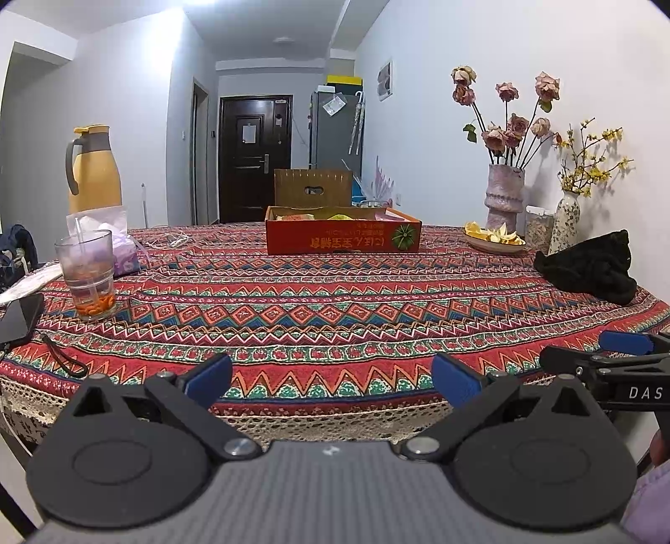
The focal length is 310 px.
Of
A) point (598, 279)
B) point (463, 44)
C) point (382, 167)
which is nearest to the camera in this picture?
point (598, 279)

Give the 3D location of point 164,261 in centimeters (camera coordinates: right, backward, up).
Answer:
(-33.3, -55.7, 3.5)

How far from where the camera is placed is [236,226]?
88.4 centimetres

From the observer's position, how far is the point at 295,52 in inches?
145.49

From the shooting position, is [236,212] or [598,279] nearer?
[598,279]

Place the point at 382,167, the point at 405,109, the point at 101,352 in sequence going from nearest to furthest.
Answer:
1. the point at 101,352
2. the point at 405,109
3. the point at 382,167

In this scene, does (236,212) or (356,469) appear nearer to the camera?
(356,469)

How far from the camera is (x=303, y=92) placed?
14.340 feet

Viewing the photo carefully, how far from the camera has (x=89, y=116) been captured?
2144 mm

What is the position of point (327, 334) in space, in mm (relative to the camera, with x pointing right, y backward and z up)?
(-6, -335, -60)

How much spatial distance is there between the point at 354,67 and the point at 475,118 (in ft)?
9.803

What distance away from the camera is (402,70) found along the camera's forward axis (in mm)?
1911

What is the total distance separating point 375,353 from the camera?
29.9cm

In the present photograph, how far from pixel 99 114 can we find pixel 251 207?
296.4cm

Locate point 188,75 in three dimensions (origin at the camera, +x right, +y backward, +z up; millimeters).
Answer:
(-1636, -2732, 2310)

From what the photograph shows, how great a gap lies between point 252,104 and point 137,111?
8.026 feet

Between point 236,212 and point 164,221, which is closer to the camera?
point 164,221

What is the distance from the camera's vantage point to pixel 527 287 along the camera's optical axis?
0.483 m

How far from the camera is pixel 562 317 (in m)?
0.373

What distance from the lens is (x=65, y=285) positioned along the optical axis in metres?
0.413

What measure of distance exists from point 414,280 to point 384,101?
2.439 metres

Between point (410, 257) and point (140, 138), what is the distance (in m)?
2.955

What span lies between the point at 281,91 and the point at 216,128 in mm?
1194
